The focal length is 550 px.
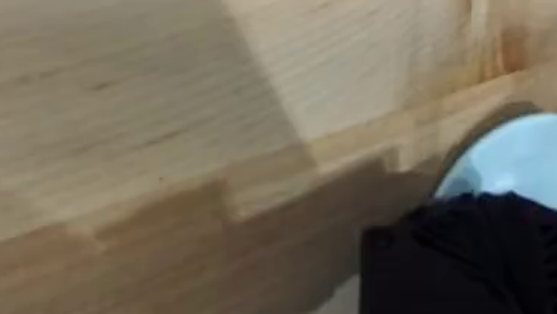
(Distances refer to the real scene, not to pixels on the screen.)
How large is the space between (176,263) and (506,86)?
0.453 ft

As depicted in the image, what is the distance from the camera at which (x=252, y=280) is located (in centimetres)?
15.3

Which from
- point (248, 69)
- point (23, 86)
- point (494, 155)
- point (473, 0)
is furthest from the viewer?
point (494, 155)

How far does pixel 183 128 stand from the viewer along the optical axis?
0.124 metres

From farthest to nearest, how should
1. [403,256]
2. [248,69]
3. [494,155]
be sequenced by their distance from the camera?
[494,155]
[403,256]
[248,69]

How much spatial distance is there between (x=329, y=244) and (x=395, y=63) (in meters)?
0.058

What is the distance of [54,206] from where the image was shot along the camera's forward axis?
113 millimetres

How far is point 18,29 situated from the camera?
99mm

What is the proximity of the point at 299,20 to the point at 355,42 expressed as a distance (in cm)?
2.1

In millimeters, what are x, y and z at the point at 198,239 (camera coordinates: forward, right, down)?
(137, -19, 20)

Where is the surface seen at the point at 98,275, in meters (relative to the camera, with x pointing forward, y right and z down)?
(0.124, -0.038, 0.026)

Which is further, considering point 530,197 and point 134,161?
point 530,197

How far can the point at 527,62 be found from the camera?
0.208 meters

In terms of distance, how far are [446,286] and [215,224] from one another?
63 mm

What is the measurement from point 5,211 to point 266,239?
65 mm

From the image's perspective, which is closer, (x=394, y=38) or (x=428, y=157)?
(x=394, y=38)

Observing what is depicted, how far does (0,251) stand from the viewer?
110mm

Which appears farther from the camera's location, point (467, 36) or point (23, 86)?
point (467, 36)

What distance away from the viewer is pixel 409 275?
146mm

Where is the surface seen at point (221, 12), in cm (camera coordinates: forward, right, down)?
(12.1, -1.2, -3.1)

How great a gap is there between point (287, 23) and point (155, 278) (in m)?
0.068

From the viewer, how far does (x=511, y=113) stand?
190mm

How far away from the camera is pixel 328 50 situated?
0.468 feet
